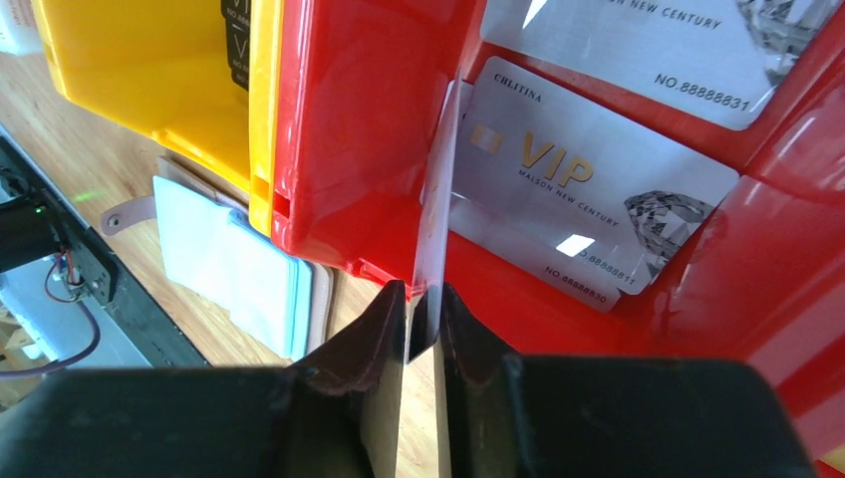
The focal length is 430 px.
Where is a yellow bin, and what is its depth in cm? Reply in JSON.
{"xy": [136, 50], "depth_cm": 17.7}
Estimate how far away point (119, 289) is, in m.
0.448
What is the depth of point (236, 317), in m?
0.318
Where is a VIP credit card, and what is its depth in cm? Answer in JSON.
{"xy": [591, 184], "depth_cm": 14.7}
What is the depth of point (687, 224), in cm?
13.6
